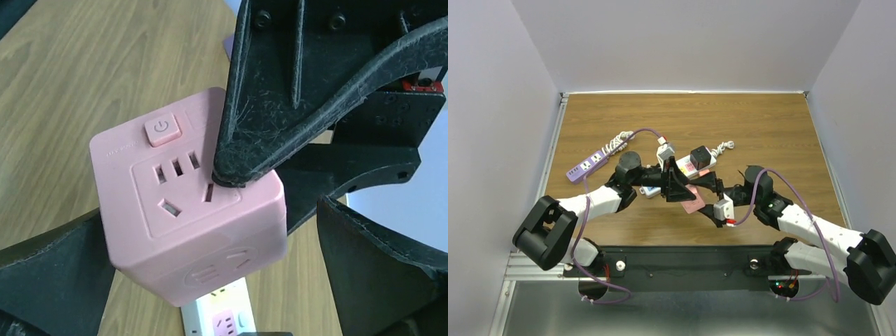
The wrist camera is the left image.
1. Find the distance between the cube near (190, 220) and the camera.
Options: 10.1 cm | 3.8 cm | 6.2 cm
10.1 cm
2. Need depth of the spot at pixel (246, 118) from the camera.
Options: 52.0 cm | 10.9 cm | 23.8 cm | 5.0 cm
10.9 cm
3. Give me the depth of the spot at pixel (283, 249).
Options: 37.3 cm | 13.6 cm | 22.5 cm | 61.7 cm
13.6 cm
4. Is the spot at pixel (258, 91) more in the foreground than the spot at pixel (38, 283)?
Options: Yes | No
No
5. Give the 3D distance separating the spot at pixel (38, 283) and the cube near (190, 220).
Options: 19.6 cm | 2.0 cm | 9.2 cm | 4.3 cm
4.3 cm
6. which is nearer, the spot at pixel (157, 34) or the spot at pixel (242, 94)
Options: the spot at pixel (157, 34) | the spot at pixel (242, 94)
the spot at pixel (242, 94)
